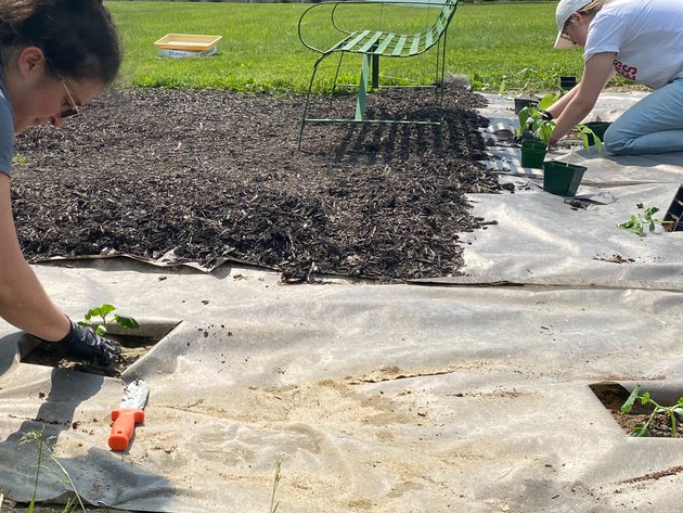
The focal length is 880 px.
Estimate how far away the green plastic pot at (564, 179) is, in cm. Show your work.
Edge pixels: (543, 168), (586, 168)
Physical span ≈ 22.4 cm
Span in pixels = 586 - 543 = 43 px
Distance from the camera = focal length * physical span / span in pixels = 880 * 22.4 / 43 = 458.4 cm
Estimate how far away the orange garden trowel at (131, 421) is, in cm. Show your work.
Edge pixels: (134, 381), (121, 451)
Physical span ≈ 18.8 cm
Span in pixels = sqrt((134 - 121)^2 + (451 - 381)^2) = 71 px
Distance from the camera = focal length * physical span / span in pixels = 880 * 18.8 / 71 = 233.0 cm
